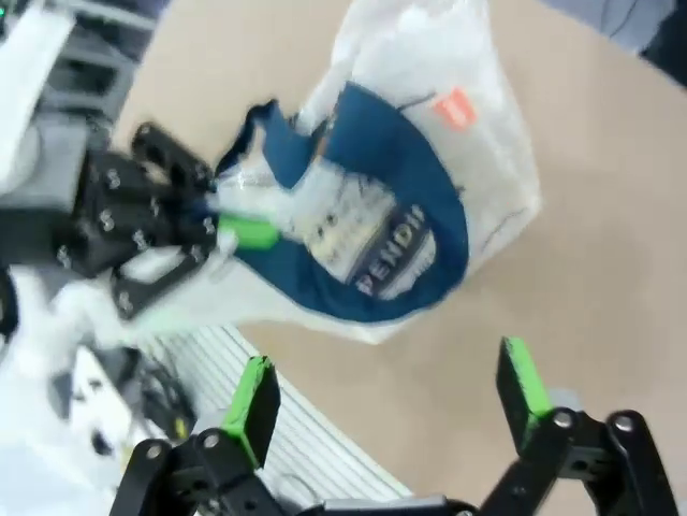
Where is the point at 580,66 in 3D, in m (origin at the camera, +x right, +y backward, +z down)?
(0.262, -0.336, -0.222)

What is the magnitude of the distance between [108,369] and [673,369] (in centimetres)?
123.2

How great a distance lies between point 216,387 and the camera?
0.814 m

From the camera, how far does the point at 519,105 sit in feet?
1.233

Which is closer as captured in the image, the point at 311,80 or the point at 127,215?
the point at 127,215

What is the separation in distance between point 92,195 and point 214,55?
20.09 inches

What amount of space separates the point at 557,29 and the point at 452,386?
1.450ft

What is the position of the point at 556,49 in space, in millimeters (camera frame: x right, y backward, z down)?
(239, -346, -243)

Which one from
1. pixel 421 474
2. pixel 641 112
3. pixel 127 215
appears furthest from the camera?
pixel 421 474

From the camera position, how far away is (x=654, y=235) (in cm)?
32.2

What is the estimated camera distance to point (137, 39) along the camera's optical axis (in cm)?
189.5

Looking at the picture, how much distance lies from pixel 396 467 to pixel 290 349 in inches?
8.79

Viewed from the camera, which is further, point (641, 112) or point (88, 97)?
point (88, 97)

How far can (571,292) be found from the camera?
37.0 centimetres

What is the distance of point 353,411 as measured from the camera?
0.503m

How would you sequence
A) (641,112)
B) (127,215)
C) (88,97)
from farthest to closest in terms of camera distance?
1. (88,97)
2. (641,112)
3. (127,215)

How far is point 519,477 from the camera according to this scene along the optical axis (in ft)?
0.234

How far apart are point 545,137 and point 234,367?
0.704 m

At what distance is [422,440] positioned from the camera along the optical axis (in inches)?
18.24

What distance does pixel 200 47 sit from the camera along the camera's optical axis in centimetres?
57.9

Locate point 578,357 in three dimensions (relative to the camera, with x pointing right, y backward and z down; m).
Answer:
(0.260, -0.371, 0.102)

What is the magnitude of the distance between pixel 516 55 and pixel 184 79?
0.543m

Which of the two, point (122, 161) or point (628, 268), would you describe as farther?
point (628, 268)
